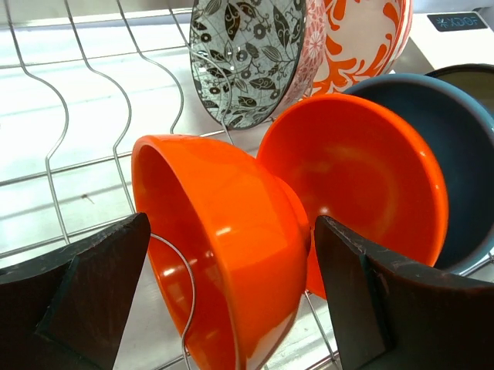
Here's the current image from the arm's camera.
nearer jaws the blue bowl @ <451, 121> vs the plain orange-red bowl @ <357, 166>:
The plain orange-red bowl
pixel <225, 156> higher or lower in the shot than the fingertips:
Higher
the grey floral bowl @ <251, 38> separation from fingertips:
16.2 centimeters
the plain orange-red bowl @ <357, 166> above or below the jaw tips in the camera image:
Above
